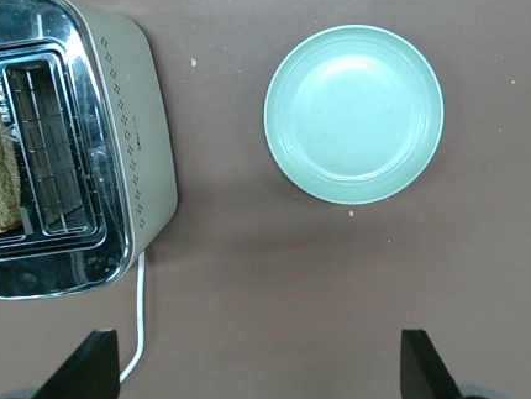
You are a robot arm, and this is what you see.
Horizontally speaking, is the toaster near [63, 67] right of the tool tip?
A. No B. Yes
A
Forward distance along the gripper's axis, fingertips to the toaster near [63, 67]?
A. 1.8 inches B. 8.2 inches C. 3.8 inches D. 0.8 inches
B
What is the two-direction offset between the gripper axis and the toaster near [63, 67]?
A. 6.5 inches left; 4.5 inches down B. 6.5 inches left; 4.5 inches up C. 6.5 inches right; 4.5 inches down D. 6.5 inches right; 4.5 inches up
B
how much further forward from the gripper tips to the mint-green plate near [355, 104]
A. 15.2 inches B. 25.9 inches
A
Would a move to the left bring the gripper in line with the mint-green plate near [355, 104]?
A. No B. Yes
A
